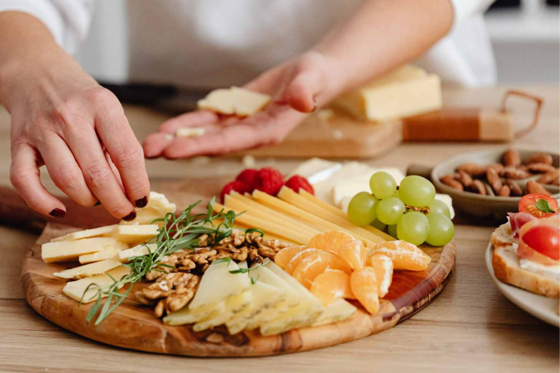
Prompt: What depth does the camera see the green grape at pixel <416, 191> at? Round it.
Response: 66 cm

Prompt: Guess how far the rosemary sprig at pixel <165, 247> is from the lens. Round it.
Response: 64 cm

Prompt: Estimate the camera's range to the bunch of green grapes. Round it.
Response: 66 cm

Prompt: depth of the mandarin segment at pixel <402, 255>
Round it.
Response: 60 cm

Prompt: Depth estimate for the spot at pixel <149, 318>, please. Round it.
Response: 58 cm

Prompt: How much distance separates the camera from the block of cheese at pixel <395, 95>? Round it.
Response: 97 cm

